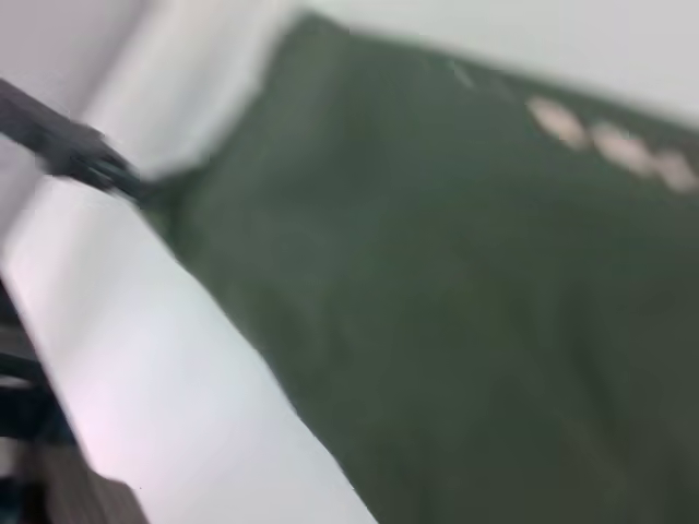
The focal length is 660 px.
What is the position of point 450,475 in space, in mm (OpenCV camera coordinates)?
(47, 105, 330)

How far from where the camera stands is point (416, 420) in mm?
354

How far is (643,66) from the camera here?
1.200ft

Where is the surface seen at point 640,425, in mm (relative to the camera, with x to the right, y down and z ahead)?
(123, 70, 288)

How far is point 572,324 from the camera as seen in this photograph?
325mm

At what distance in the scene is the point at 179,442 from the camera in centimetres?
47.3

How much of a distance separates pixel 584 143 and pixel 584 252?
0.216ft

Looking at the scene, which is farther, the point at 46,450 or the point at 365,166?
the point at 46,450

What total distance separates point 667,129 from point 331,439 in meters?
0.245

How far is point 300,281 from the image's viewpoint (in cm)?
45.3

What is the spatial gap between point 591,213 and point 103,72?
0.669 meters

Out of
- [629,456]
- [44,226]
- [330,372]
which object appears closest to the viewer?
[629,456]

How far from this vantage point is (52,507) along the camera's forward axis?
1814 millimetres

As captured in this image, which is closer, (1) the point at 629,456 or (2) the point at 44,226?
(1) the point at 629,456

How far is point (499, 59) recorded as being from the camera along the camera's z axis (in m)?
0.431

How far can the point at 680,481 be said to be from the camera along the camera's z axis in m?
0.270

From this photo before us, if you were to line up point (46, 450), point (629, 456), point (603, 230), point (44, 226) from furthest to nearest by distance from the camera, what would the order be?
1. point (46, 450)
2. point (44, 226)
3. point (603, 230)
4. point (629, 456)

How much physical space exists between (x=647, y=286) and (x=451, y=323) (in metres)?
0.102

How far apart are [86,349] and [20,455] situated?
1.681 m

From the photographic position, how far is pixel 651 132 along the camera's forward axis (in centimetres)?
34.2

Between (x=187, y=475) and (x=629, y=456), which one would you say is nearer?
(x=629, y=456)

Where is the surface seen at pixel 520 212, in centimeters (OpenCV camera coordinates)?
(9.1, -2.9, 36.8)

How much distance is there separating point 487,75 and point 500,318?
0.558 ft
